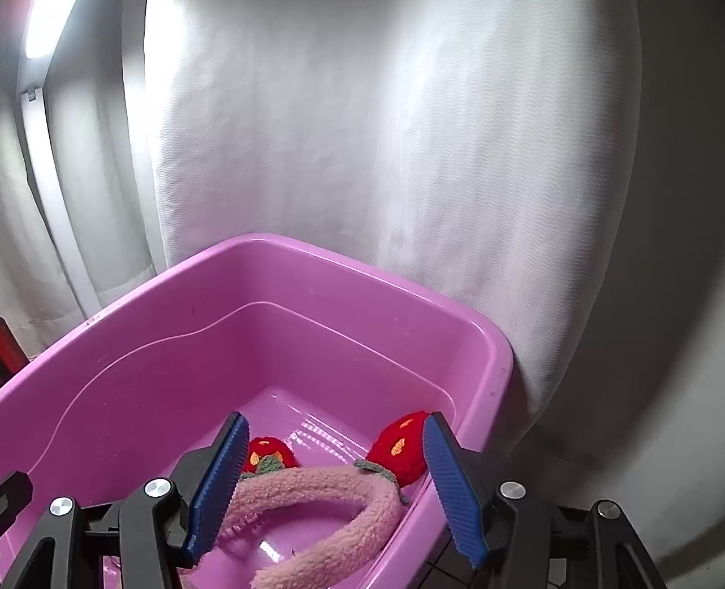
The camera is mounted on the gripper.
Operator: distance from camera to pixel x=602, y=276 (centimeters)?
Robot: 14.8 cm
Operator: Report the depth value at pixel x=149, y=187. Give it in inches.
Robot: 14.3 in
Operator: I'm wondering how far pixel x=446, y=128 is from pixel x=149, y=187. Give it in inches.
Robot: 14.3 in
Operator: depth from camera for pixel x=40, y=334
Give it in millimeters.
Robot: 374 mm
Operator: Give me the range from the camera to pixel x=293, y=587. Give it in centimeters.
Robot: 12.1 cm
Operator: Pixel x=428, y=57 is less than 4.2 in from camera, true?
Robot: no
